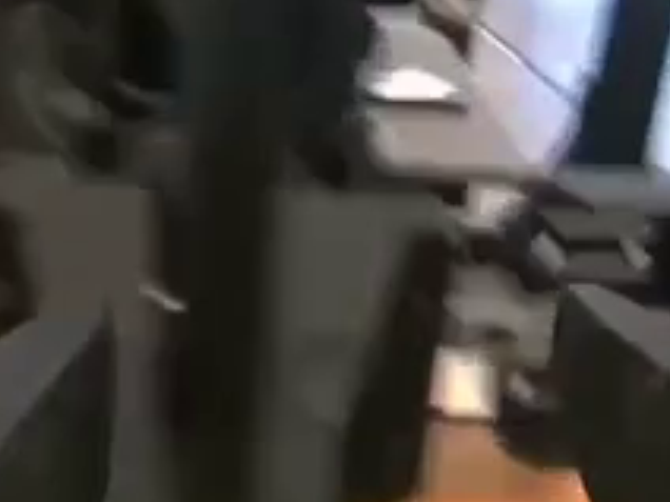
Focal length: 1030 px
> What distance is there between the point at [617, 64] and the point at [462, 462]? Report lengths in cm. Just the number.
27.4
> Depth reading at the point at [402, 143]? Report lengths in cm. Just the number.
110.4
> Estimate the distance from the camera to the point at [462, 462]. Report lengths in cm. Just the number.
68.9
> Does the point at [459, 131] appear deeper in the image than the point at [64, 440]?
yes
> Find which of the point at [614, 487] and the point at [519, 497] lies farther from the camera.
point at [519, 497]
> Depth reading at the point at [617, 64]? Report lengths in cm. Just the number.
59.1
